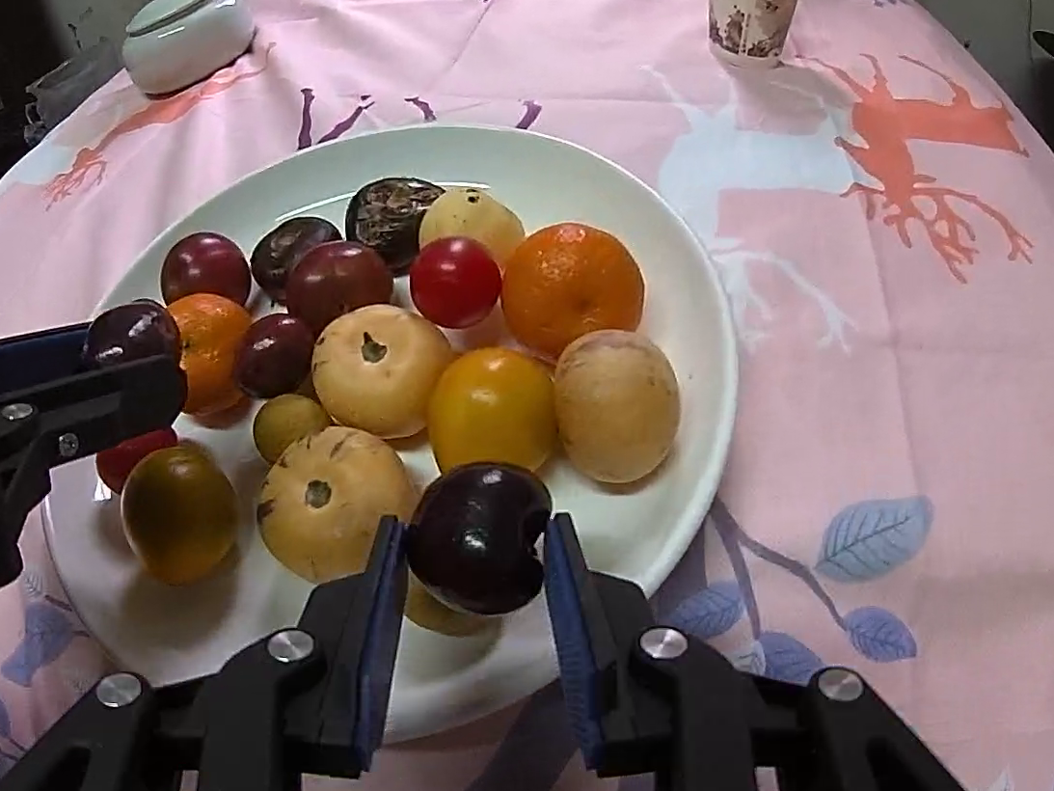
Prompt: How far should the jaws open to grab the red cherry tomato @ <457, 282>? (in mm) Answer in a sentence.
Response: The span of the red cherry tomato @ <457, 282> from edge to edge is 29 millimeters.

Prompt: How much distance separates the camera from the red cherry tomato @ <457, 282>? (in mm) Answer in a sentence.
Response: The estimated depth of the red cherry tomato @ <457, 282> from the camera is 183 millimeters.

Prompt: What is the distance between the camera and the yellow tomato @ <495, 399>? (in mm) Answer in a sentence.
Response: From the viewpoint of this photo, the yellow tomato @ <495, 399> is 158 millimeters away.

